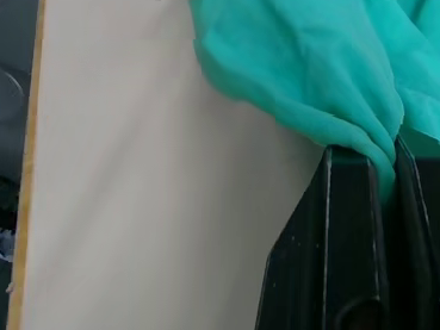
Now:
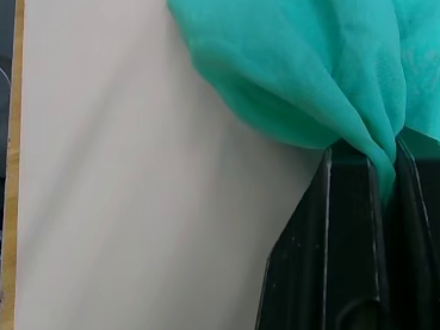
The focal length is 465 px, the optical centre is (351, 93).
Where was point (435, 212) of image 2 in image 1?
on the gripper
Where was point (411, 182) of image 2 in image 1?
on the gripper
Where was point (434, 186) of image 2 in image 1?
on the gripper
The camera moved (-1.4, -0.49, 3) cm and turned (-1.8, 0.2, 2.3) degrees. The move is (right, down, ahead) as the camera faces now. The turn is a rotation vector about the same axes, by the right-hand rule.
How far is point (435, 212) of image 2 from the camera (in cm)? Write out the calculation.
Same point in image 1: it moves with the camera, so can't triangulate
Depth by eye: about 6.6 cm
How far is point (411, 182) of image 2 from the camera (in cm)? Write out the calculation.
Same point in image 1: it moves with the camera, so can't triangulate
Depth by eye: about 7.0 cm
